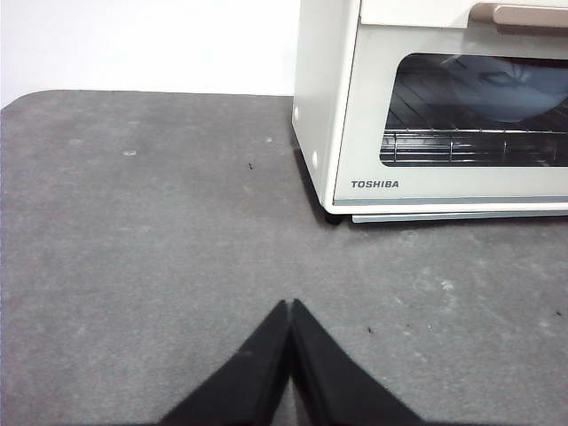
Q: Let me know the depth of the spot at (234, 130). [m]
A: About 0.565 m.
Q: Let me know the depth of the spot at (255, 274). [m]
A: About 0.314 m.
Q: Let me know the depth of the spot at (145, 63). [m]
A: About 0.663 m.
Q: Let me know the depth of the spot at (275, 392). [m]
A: About 0.093 m.
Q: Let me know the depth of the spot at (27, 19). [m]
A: About 0.605 m.
